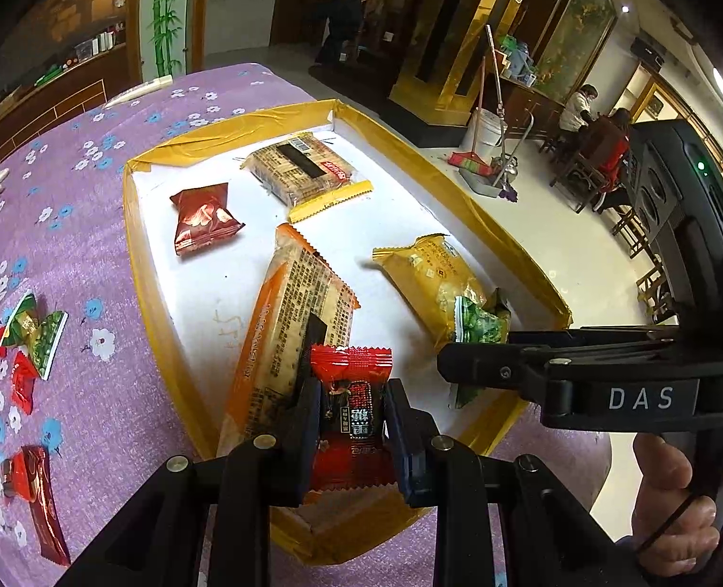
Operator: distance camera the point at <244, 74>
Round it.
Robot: 0.4 metres
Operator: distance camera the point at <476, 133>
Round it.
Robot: 1.8 metres
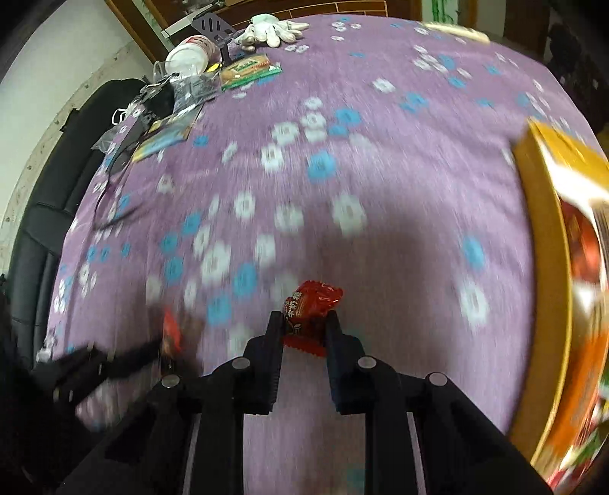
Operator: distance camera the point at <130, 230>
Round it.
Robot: 0.2 metres
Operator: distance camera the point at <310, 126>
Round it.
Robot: 0.2 metres
